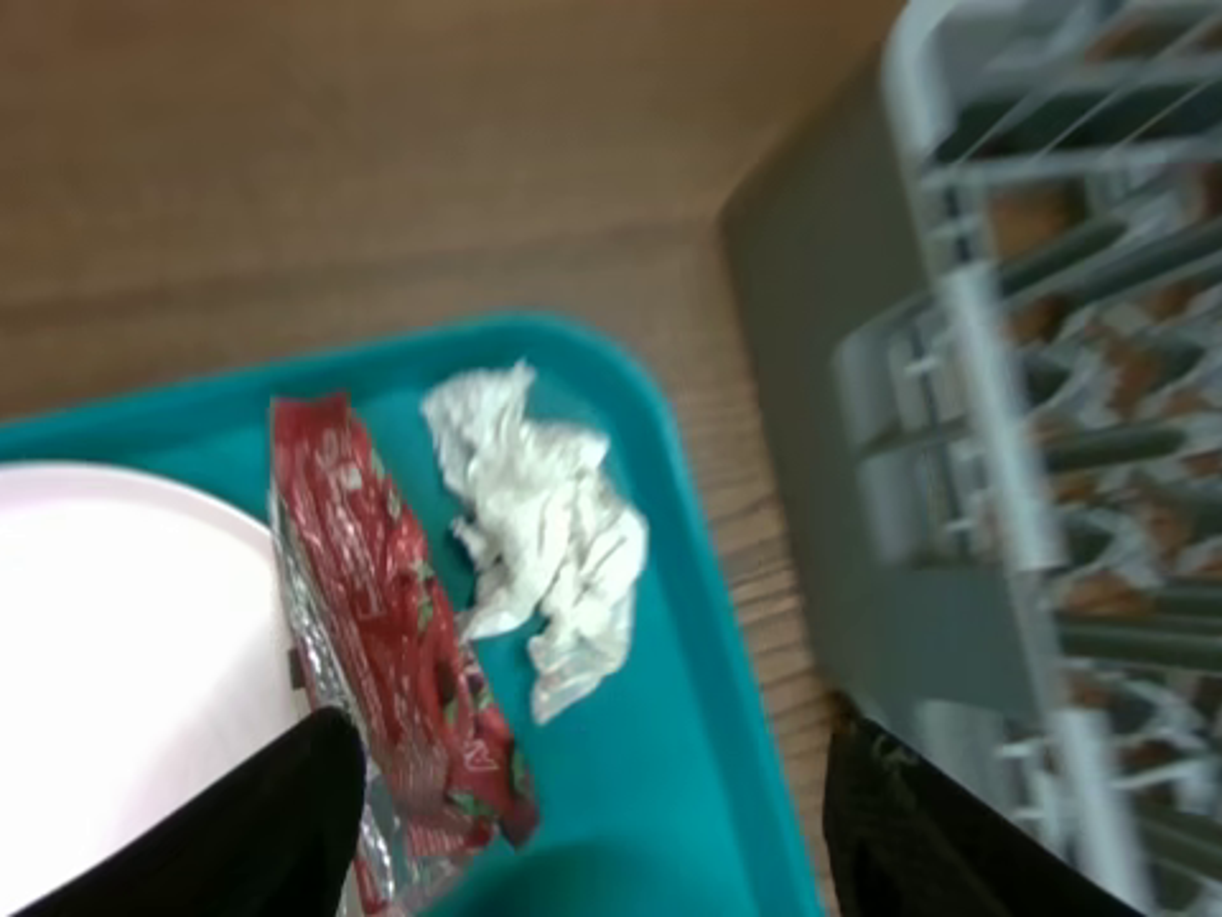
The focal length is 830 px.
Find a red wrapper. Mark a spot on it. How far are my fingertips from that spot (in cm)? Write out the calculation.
Where the fingertips would meet: pixel (590, 753), depth ≈ 9.5 cm
Red wrapper: pixel (388, 666), depth ≈ 20.2 cm
Forward = object depth - fingertip depth = 20.2 - 9.5 = 10.7 cm
Right of the fingertips ≈ -5.0 cm
Down from the fingertips ≈ 1.6 cm
Straight-line distance = sqrt(forward^2 + right^2 + down^2) = sqrt(10.7^2 + (-5.0)^2 + 1.6^2) = 11.9 cm
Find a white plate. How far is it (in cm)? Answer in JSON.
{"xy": [31, 627], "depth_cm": 22.0}
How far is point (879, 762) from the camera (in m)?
0.081
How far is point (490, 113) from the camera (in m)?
0.272
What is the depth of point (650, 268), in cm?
27.2
